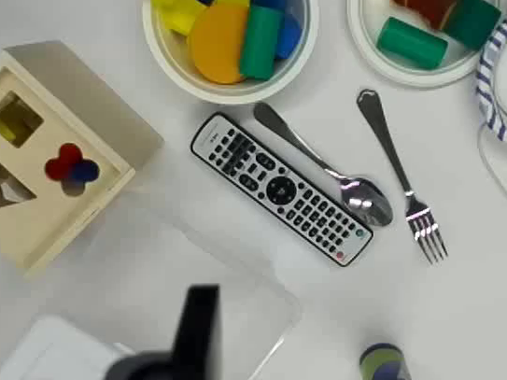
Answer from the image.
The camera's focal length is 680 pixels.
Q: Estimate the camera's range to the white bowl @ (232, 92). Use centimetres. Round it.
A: 63
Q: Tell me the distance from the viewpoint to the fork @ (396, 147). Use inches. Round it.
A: 27
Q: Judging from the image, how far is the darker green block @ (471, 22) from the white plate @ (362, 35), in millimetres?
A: 100
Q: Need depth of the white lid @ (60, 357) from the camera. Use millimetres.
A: 620
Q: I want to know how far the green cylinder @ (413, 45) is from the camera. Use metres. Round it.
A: 0.64
